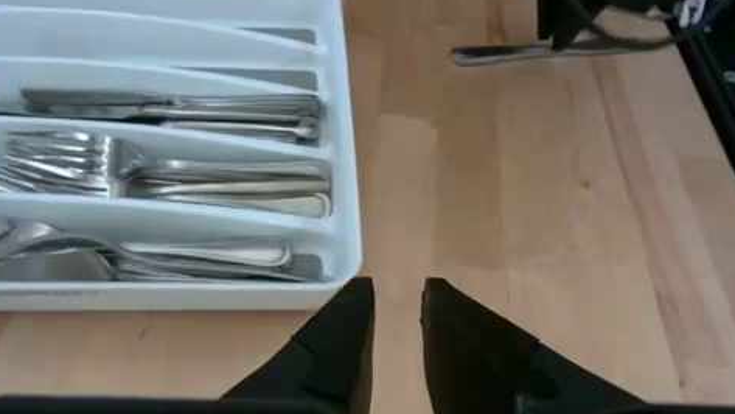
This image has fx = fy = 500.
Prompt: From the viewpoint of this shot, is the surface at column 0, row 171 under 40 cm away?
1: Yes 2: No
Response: 1

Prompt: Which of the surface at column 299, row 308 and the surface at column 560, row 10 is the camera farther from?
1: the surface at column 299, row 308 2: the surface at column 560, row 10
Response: 2

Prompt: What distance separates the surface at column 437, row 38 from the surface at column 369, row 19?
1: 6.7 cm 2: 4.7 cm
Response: 1

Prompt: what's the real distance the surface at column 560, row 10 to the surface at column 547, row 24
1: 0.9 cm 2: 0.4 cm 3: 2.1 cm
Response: 3

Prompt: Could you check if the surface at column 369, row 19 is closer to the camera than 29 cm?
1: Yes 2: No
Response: 2

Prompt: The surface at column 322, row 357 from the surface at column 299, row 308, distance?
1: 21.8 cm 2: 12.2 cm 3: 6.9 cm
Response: 1

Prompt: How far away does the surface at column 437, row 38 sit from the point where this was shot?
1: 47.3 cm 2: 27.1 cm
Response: 1

